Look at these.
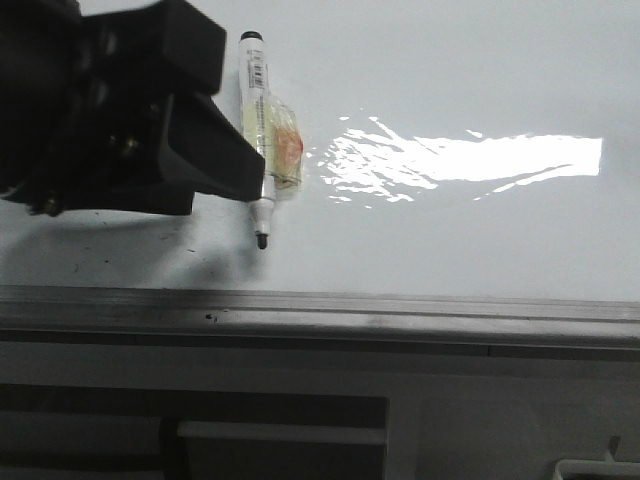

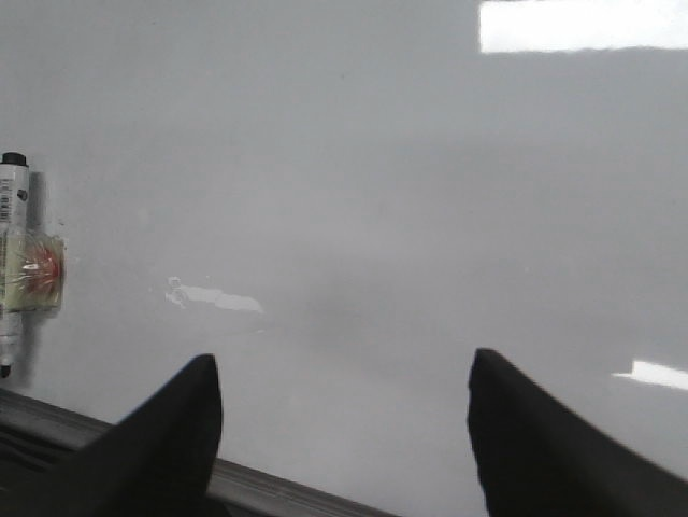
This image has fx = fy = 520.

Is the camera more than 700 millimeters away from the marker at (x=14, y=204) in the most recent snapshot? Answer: no
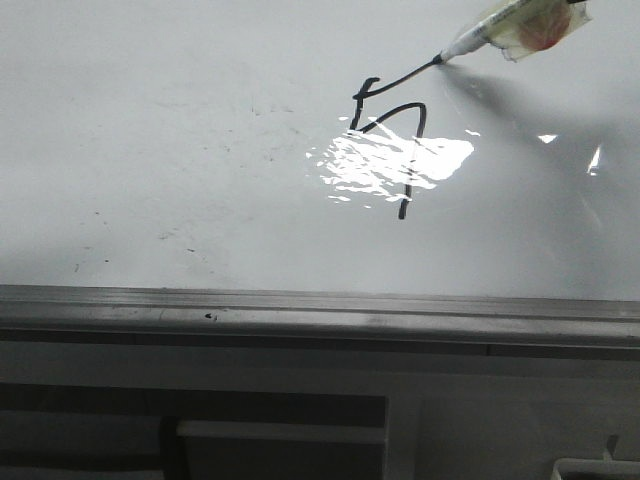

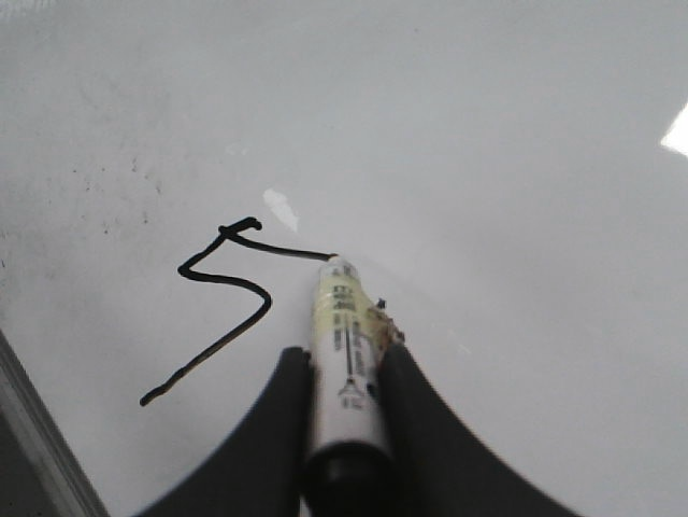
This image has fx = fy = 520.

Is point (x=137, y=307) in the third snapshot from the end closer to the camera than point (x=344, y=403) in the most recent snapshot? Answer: no
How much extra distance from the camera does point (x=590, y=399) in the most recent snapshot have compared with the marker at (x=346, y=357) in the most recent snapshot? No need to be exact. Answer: 55 millimeters
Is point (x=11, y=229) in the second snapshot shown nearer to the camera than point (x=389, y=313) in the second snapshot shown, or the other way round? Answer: point (x=389, y=313) in the second snapshot shown
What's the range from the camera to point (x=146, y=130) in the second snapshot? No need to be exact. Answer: 312 millimeters
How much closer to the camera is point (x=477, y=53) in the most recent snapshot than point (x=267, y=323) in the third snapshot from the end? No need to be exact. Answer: 82 millimeters
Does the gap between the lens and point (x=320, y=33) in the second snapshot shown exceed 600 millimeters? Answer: no
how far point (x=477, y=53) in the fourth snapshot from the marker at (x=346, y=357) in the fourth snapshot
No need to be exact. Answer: 138 millimeters
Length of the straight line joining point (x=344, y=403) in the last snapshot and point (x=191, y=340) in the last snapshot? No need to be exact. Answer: 146 millimeters
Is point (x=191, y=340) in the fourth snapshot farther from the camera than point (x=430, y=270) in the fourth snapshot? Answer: yes
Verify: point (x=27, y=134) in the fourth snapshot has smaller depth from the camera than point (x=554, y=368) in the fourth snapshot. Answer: no
